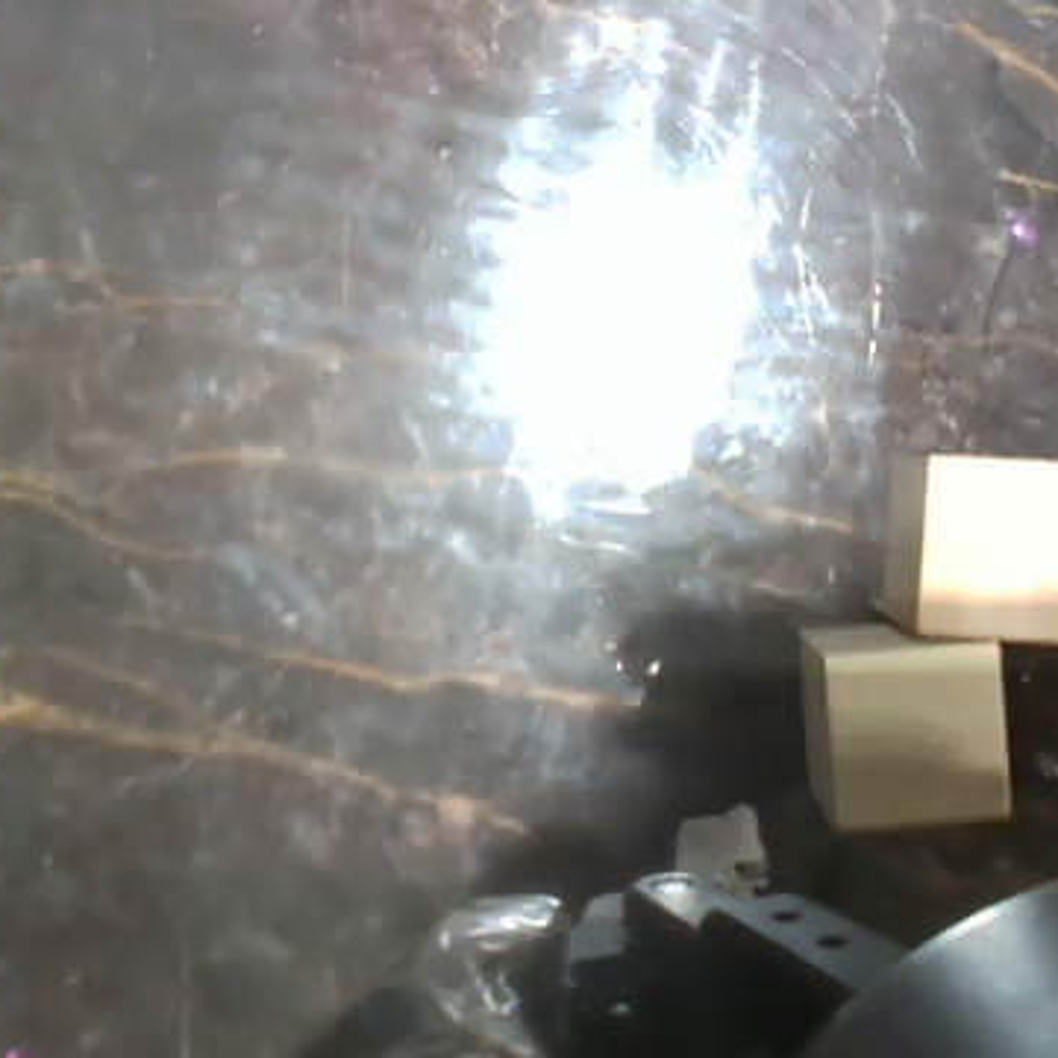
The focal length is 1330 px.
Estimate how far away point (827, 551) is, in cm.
25.0
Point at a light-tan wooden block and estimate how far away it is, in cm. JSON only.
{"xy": [903, 695], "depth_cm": 22.1}
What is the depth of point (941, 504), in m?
0.220
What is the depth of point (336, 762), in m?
0.248
